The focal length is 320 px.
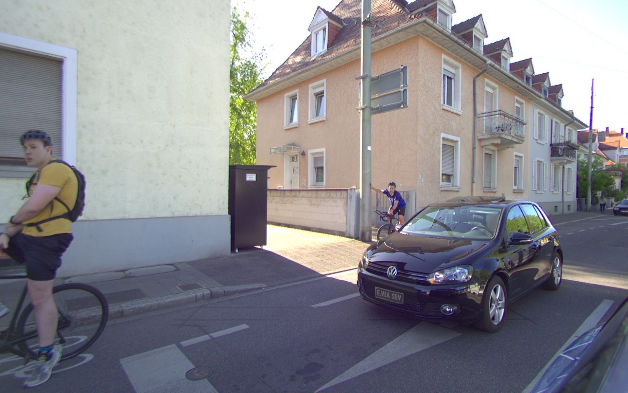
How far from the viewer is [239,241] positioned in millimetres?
7454

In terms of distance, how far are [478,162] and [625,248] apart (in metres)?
6.73

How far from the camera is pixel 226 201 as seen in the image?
23.6ft

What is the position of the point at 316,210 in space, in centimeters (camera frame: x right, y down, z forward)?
(24, 58, 1128)

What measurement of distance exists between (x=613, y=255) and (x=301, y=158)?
12761mm

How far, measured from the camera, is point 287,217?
12635mm

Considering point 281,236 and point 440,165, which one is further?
point 440,165

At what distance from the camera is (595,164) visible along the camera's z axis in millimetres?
31687

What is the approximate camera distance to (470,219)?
632cm

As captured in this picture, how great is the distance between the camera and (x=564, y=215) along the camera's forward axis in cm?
2146

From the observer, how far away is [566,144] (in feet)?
82.7

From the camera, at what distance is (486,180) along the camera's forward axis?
54.0 ft

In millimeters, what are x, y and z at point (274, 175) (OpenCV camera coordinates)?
(-2138, -1013, 19464)

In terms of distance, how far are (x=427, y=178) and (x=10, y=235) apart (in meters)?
12.1

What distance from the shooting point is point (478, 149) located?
15.4 metres

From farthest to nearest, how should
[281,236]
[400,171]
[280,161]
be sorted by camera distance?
[280,161], [400,171], [281,236]

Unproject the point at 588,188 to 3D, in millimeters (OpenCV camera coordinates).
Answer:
(27015, -427, 31465)

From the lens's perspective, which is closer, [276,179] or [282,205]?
[282,205]

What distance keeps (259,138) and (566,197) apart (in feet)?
79.7

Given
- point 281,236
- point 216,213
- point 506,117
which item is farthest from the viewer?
point 506,117

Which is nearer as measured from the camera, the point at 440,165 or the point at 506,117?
the point at 440,165

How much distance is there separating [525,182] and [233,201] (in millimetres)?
19220

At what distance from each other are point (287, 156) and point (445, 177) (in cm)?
857
